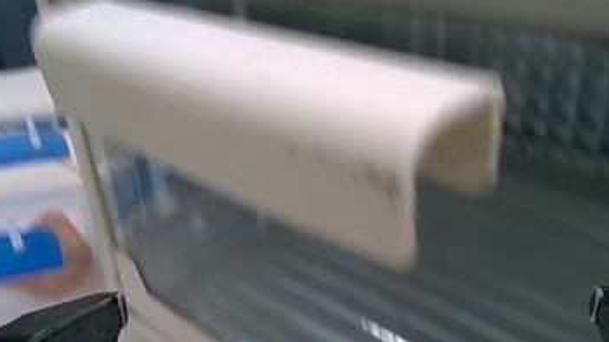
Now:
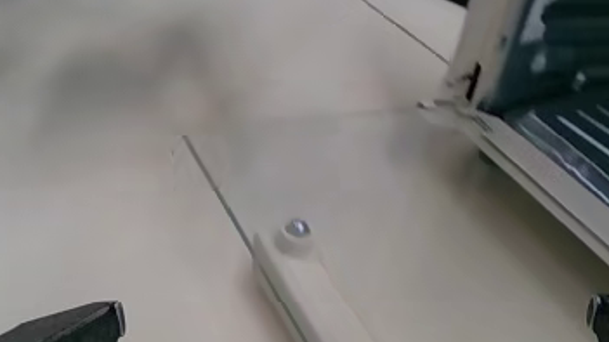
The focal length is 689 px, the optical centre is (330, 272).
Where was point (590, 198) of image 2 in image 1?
out of view
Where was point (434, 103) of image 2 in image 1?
hidden
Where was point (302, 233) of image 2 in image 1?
out of view
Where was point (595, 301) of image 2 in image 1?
on the gripper
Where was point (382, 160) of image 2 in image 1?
out of view
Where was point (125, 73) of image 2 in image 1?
out of view
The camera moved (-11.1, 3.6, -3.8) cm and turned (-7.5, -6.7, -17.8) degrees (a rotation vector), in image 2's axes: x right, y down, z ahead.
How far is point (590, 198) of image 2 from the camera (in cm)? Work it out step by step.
Match in image 1: out of view, so can't triangulate
Estimated depth ≈ 29.2 cm
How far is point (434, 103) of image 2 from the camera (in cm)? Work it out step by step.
Match in image 1: hidden, so can't triangulate
Estimated depth ≈ 32.8 cm
